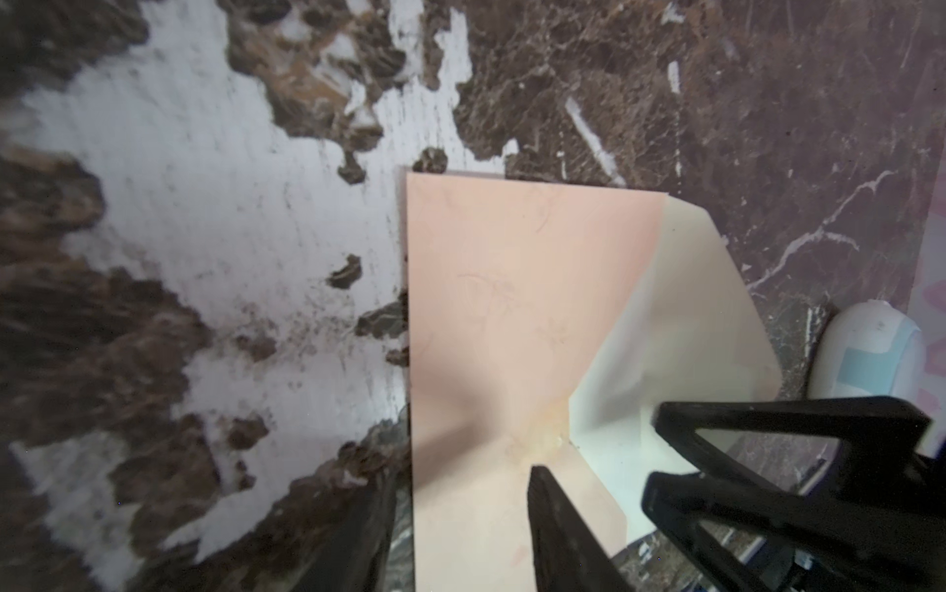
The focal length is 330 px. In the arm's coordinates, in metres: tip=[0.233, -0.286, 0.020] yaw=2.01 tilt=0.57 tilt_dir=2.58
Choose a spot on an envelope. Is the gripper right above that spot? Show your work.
Envelope: pixel (512, 307)
Where the gripper would land: (438, 460)
Offset right in the picture ≈ 0.026 m
Offset up in the picture ≈ 0.044 m
Picture right, in the arm's axes = (cos(yaw), sin(yaw)) = (cos(2.01), sin(2.01)) = (-0.425, 0.905)
Picture up, in the arm's axes = (-sin(yaw), cos(yaw)) = (-0.905, -0.425)
Move = offset right × picture right + offset up × picture up = 0.026 × (-0.425, 0.905) + 0.044 × (-0.905, -0.425) = (-0.051, 0.005) m
Target = tip + move = (0.233, -0.286) + (-0.051, 0.005) = (0.182, -0.281) m
Distance to move = √((-0.051)² + 0.005²) = 0.051 m
Lined up (within 0.02 m)? 0.051 ≥ 0.02, so no
